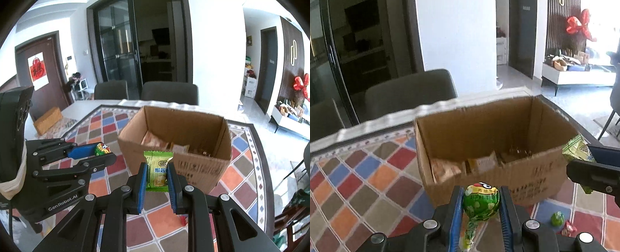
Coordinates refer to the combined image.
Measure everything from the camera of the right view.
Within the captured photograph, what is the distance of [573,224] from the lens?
244 mm

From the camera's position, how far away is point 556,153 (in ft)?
0.690

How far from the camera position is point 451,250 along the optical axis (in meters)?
0.063

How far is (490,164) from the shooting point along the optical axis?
1.152 feet

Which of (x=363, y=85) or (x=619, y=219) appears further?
(x=363, y=85)

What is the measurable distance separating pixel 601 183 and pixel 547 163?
0.137 m

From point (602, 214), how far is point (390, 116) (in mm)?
704

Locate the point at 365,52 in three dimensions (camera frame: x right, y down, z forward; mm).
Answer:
(-1772, -1337, 2607)

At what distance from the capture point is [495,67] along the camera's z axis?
1469 millimetres

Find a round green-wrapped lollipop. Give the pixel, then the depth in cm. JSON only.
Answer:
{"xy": [481, 201], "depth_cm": 9.9}

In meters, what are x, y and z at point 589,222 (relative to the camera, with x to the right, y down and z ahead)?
(0.234, 0.177, 0.237)

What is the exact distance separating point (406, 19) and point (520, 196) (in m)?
1.363

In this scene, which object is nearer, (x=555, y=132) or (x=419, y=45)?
(x=555, y=132)

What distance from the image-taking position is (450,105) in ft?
2.148

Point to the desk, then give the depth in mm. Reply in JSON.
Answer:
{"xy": [367, 181], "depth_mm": 382}

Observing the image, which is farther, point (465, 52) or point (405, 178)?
point (465, 52)

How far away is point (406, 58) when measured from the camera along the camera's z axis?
1389mm

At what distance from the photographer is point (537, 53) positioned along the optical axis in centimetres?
248.2

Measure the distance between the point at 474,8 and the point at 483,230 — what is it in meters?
1.390
